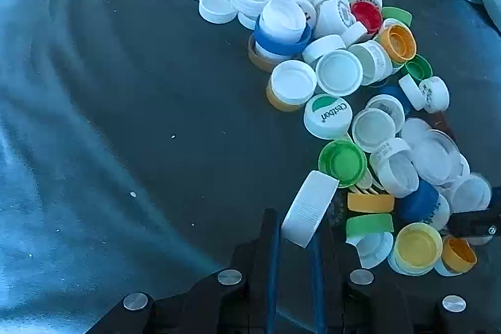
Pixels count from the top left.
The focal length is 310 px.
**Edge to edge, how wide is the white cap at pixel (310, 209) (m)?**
Roughly 0.013 metres.

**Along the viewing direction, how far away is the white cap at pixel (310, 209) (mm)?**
Roughly 111 millimetres from the viewpoint.

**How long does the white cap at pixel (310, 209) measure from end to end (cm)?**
Around 2.9 centimetres, longest side.

